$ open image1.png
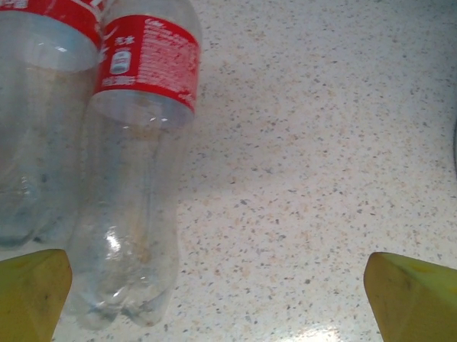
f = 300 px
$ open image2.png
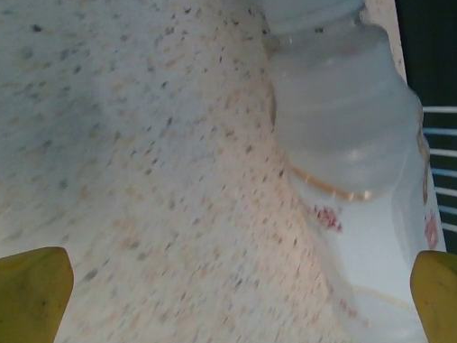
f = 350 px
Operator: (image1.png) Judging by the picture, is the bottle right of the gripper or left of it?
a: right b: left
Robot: b: left
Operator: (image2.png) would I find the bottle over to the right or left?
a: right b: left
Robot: a: right
